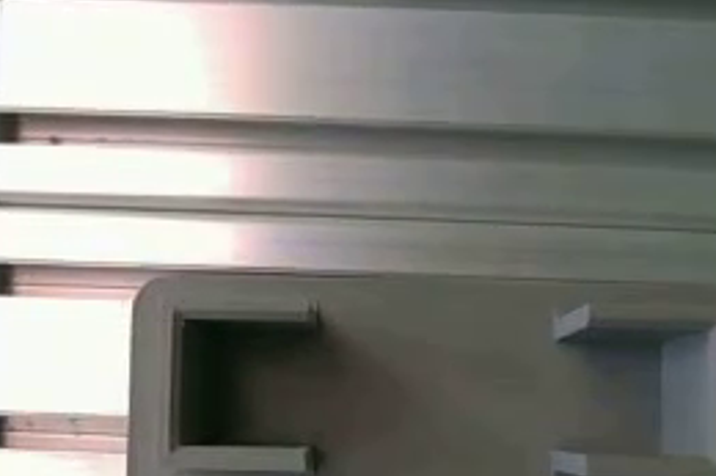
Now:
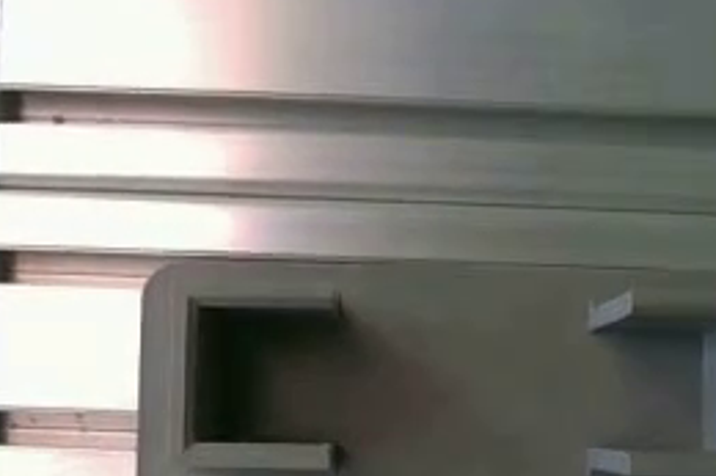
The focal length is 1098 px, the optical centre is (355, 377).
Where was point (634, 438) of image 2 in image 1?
[594, 442]
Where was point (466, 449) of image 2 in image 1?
[437, 452]
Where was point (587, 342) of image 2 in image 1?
[554, 351]
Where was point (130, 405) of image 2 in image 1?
[121, 411]
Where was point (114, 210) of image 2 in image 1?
[106, 226]
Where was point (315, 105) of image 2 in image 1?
[295, 127]
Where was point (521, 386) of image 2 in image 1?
[489, 392]
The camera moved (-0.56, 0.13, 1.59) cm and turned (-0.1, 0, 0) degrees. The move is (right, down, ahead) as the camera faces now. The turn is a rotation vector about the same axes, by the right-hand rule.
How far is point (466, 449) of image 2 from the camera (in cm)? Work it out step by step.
Match in image 1: (437, 452)
Lens distortion: small
Without the rotation = (437, 452) rotated by (0.1, 0, 0) degrees = (437, 450)
Disparity in x = 437 - 466 = -29 px
Pixels from centre = 437 - 355 = 82 px
Depth = (focal length * move right - pixels from centre * move ahead) / disparity = (1098 * (-0.56) - 82 * 1.59) / (-29) = (-614.88 - 130.38) / (-29) = -745.26 / (-29) = 25.7 cm
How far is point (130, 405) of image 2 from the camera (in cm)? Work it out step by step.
Match in image 1: (121, 411)
Lens distortion: small
Without the rotation = (121, 411) rotated by (0.1, 0, 0) degrees = (121, 409)
Disparity in x = 121 - 130 = -9 px, too small to triangulate
Depth ~ 27.0 cm
